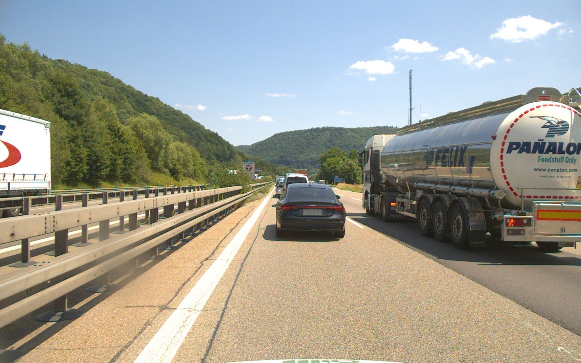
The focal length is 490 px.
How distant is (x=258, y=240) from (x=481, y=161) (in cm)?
558

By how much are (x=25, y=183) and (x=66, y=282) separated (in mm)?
18174

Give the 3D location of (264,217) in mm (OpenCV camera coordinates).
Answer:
(-1262, 1505, 20052)

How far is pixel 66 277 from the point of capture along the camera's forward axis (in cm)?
461

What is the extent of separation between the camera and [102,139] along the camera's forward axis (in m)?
61.9

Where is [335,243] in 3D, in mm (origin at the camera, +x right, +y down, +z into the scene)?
(986, 1516, 12044)

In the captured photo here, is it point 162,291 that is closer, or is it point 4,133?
point 162,291

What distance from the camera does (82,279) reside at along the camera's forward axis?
15.8 ft

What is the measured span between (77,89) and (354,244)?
180 feet

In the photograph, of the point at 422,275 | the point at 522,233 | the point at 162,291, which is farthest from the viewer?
the point at 522,233

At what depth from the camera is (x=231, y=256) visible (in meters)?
9.80

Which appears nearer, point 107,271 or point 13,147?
point 107,271

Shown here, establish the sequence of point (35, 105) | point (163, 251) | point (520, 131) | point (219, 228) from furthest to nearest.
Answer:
1. point (35, 105)
2. point (219, 228)
3. point (163, 251)
4. point (520, 131)

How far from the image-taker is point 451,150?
12.4m

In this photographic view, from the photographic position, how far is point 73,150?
55.2 metres

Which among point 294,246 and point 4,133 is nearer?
point 294,246

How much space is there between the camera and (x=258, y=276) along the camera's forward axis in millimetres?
7677

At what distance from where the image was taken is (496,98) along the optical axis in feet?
39.4

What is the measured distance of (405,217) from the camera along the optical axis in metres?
18.1

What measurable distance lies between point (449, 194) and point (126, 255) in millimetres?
8536

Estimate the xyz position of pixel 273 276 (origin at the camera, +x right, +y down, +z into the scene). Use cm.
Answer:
(-35, 149, 778)

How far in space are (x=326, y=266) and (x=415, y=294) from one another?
7.48ft

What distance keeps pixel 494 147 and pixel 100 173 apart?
59.4 m
